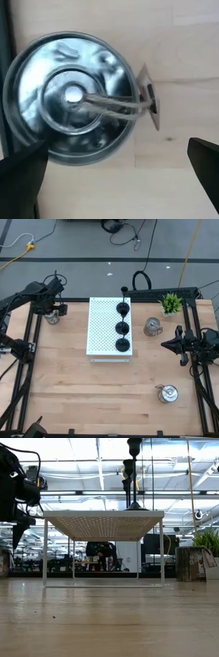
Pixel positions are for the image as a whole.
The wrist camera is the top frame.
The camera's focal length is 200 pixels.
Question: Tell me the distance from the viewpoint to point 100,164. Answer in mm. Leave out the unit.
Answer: 218

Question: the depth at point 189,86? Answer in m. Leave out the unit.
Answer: 0.194

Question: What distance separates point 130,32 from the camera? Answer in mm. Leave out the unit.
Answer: 183

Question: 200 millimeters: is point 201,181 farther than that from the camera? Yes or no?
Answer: no

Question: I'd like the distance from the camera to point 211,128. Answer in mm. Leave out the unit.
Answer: 204

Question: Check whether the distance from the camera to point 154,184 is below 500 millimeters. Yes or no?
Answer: yes

